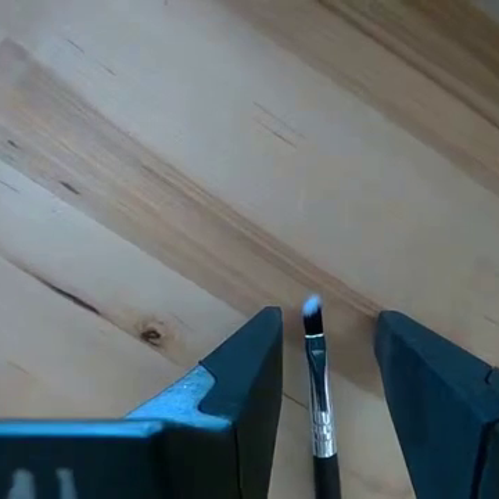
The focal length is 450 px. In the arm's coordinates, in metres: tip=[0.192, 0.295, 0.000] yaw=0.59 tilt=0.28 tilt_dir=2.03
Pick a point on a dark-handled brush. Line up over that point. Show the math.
Dark-handled brush: pixel (318, 395)
Spot straight below the gripper: (340, 332)
Error right in the picture: about -0.006 m
Error up in the picture: about -0.014 m
Picture right, in the arm's axes = (cos(yaw), sin(yaw)) = (cos(0.59), sin(0.59)) = (0.831, 0.556)
Picture up, in the arm's axes = (-sin(yaw), cos(yaw)) = (-0.556, 0.831)
Move = error right * picture right + error up * picture up = -0.006 * (0.831, 0.556) + (-0.014) * (-0.556, 0.831) = (0.003, -0.015) m
New position = tip + move = (0.192, 0.295) + (0.003, -0.015) = (0.195, 0.280) m
Distance to move = sqrt(0.003^2 + (-0.015)^2) = 0.015 m
Already lined up (within 0.02 m)? 0.015 < 0.02, so yes
